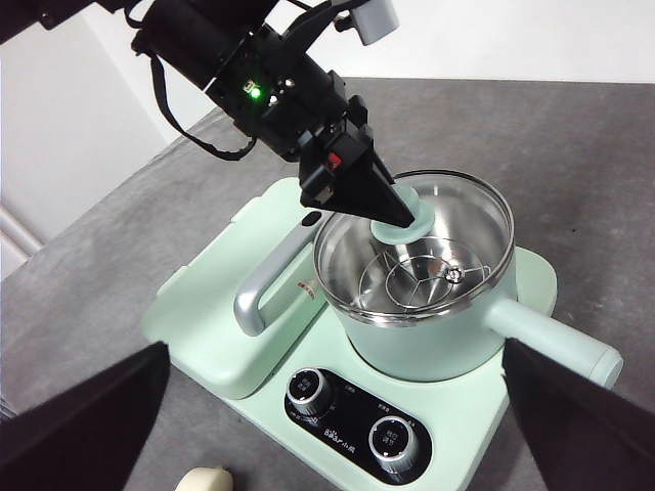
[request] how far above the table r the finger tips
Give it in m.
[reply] ~0.293 m.
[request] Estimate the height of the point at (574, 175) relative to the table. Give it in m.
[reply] ~0.000 m.
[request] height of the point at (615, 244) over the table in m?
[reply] ~0.000 m.
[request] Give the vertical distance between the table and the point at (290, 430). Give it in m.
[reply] ~0.056 m.
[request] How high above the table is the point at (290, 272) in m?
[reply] ~0.107 m.
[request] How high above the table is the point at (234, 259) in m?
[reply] ~0.089 m.
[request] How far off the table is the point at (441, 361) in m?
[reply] ~0.081 m.
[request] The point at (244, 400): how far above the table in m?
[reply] ~0.055 m.
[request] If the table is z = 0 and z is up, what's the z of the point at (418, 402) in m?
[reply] ~0.054 m.
